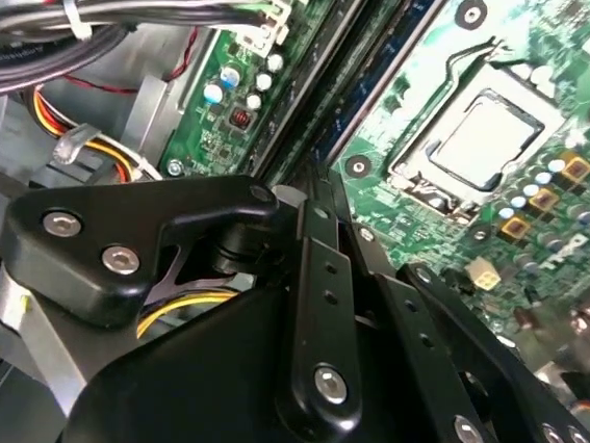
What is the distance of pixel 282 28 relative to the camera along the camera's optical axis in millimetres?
140

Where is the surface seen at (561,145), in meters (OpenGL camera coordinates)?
(0.118, 0.034, -0.183)

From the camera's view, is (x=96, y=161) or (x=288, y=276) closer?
(x=288, y=276)

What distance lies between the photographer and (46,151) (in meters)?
0.164

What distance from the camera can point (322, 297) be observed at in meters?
0.084

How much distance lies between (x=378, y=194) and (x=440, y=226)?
3.8cm

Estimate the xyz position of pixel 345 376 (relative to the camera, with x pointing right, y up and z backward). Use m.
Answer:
(0.008, -0.025, -0.068)

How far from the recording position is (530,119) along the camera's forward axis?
175 millimetres

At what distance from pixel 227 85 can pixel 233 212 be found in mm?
81

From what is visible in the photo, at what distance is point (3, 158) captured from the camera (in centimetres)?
15.0

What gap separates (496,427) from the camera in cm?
9.2

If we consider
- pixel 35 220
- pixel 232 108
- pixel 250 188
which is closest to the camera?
pixel 35 220

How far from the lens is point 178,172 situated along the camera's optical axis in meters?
0.191

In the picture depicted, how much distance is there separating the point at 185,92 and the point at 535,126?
152 mm

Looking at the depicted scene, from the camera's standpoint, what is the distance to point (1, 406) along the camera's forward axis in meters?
0.174

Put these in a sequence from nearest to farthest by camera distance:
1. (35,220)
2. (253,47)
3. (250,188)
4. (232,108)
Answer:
(35,220), (250,188), (253,47), (232,108)

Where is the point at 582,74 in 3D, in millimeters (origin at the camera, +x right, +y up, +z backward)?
(117, 60, -167)

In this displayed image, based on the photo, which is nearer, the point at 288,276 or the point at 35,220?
the point at 35,220

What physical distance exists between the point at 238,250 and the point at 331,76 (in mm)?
91

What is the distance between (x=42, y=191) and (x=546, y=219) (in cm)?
21.8

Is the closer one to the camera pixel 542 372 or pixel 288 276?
pixel 288 276

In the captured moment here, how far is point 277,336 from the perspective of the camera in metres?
0.079

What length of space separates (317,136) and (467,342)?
107mm
